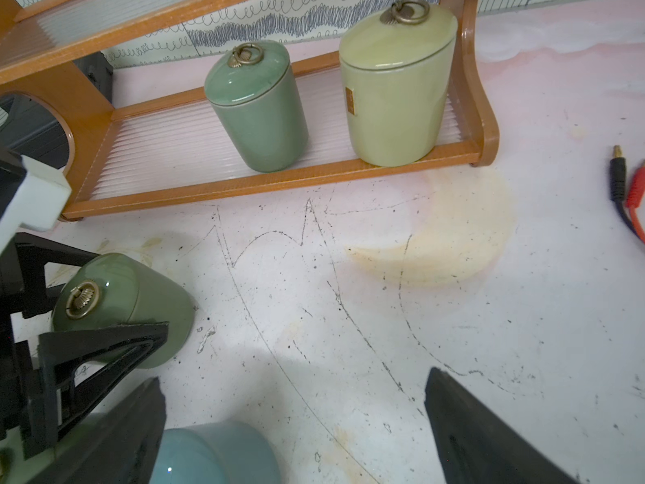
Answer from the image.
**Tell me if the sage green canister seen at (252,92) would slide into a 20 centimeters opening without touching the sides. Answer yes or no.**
Yes.

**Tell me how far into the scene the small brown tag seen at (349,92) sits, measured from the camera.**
Around 20.9 centimeters.

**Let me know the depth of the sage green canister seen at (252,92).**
Roughly 21.9 centimeters.

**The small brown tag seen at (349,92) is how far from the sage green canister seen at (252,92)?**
About 7.7 centimeters apart.

